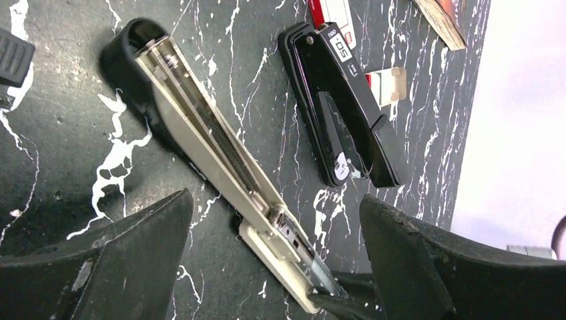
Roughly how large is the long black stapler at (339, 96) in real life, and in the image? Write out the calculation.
Physical size ≈ 12.9 cm
Endpoints: (317, 29), (367, 177)
Size in pixels = √((367 - 317)² + (177 - 29)²) = 156 px
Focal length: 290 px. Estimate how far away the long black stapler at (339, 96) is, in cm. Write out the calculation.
Depth = focal length · physical size / size in pixels = 290 · 12.9 / 156 = 24.0 cm
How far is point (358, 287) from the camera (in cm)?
25.6
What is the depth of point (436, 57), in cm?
44.2
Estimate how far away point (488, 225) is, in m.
0.666
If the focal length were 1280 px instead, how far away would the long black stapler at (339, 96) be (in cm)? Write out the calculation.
Depth = focal length · physical size / size in pixels = 1280 · 12.9 / 156 = 105.8 cm
